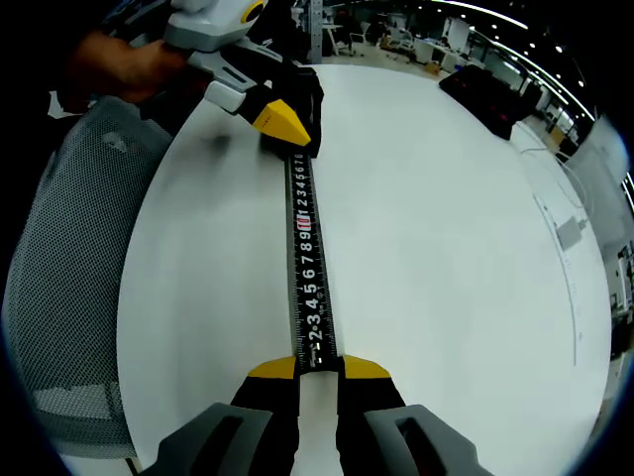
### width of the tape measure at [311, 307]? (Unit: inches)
About 0.9 inches, judging by the image.

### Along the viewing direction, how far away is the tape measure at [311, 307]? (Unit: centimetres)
I'd estimate 12.1 centimetres.

